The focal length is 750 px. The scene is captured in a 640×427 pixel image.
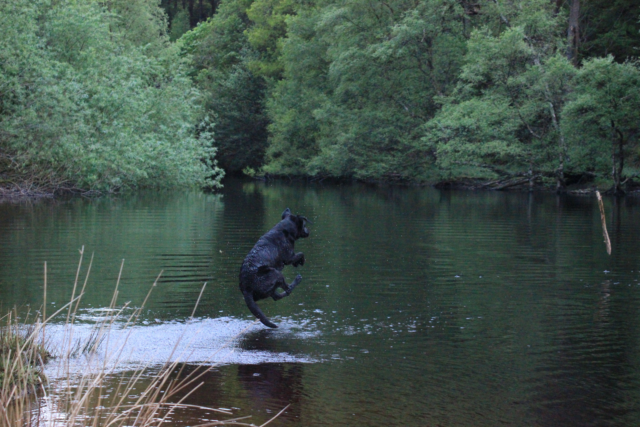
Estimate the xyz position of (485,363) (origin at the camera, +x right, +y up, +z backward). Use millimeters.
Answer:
(1758, -1589, -7973)

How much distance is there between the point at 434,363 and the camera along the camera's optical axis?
311 inches

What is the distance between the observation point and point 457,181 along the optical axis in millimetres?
47031

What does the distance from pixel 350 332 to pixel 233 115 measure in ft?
189

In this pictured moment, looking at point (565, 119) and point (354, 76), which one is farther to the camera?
point (354, 76)

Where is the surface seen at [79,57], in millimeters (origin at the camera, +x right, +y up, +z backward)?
(-11131, 7232, -34875)

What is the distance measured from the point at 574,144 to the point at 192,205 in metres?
20.5

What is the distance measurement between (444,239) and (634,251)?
4.50 m

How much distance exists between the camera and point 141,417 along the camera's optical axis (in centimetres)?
535

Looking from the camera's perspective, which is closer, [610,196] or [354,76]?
[610,196]

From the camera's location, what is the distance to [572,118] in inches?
1496

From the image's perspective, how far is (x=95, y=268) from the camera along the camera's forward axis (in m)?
14.1

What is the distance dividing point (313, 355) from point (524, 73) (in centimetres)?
3552

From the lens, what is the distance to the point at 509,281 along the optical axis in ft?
43.0

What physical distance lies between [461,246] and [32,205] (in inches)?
689

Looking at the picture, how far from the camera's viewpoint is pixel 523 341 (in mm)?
8930

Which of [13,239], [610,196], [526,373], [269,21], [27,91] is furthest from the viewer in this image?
[269,21]

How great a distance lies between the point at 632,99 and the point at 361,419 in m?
33.9

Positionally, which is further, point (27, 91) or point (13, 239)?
point (27, 91)

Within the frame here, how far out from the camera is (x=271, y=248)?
9.30 metres

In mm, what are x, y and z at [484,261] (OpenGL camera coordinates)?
(3387, -988, -15500)

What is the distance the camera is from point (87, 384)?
6059mm

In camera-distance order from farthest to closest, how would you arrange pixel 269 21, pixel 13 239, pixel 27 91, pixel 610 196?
pixel 269 21
pixel 610 196
pixel 27 91
pixel 13 239
